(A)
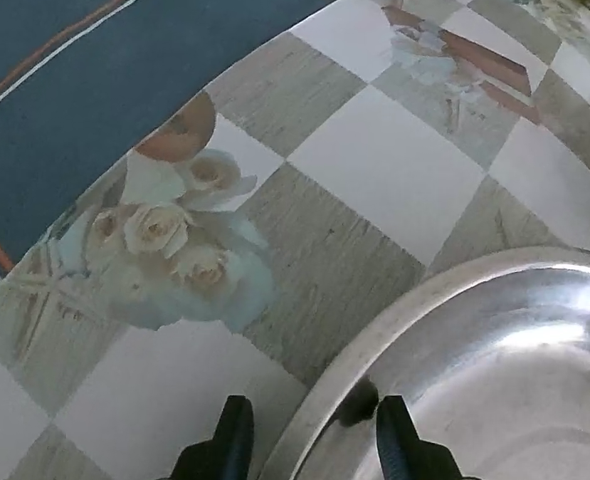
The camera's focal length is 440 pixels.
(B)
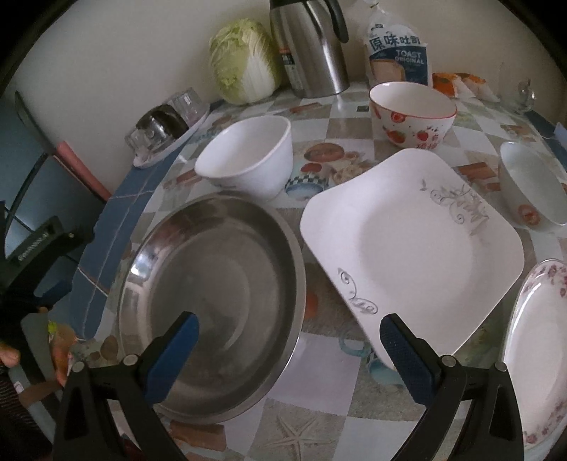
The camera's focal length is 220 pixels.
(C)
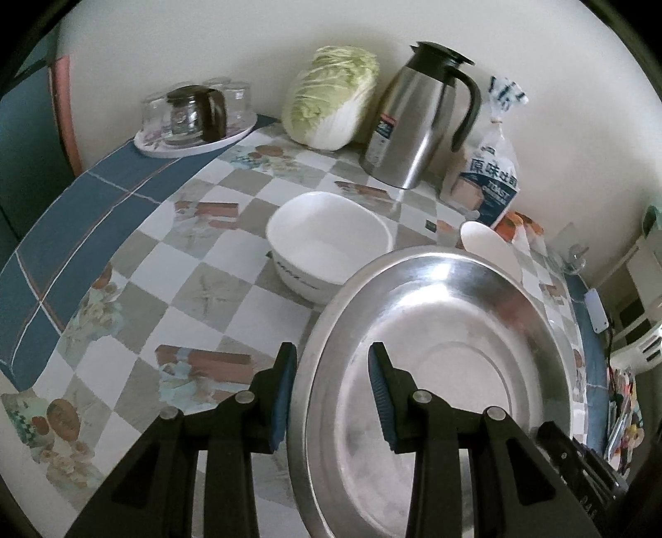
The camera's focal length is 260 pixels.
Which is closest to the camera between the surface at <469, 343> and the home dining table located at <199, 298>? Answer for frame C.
The surface at <469, 343>.
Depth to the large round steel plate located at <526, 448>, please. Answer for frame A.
12.6 cm.
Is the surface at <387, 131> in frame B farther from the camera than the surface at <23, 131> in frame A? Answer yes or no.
Yes.
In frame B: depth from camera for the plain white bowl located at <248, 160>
28.5 cm.
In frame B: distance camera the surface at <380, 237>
18.0 cm.
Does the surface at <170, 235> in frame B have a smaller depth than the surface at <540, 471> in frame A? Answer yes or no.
No.
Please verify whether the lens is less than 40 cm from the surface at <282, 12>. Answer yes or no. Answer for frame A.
Yes.
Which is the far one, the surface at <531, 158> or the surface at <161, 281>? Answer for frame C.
The surface at <531, 158>.
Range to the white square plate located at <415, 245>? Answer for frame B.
16.7 cm.
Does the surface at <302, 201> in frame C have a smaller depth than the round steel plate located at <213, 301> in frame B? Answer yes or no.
No.
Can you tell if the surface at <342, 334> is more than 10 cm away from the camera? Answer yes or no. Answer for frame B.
Yes.
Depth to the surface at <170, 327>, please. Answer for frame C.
20.5 cm.
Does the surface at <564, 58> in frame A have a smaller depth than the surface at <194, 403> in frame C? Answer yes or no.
No.
